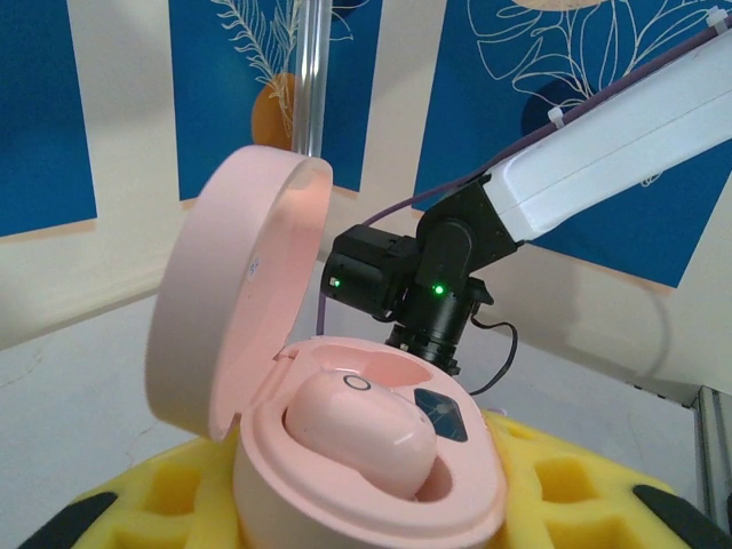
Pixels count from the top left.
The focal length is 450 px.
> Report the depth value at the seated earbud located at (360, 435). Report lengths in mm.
66 mm
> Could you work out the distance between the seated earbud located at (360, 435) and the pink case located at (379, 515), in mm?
11 mm
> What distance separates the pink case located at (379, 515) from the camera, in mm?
57 mm
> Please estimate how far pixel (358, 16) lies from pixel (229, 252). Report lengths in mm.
812 mm
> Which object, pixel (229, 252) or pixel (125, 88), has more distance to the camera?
Pixel (125, 88)
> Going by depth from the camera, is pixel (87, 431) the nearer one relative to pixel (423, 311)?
No
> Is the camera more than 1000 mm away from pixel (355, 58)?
No
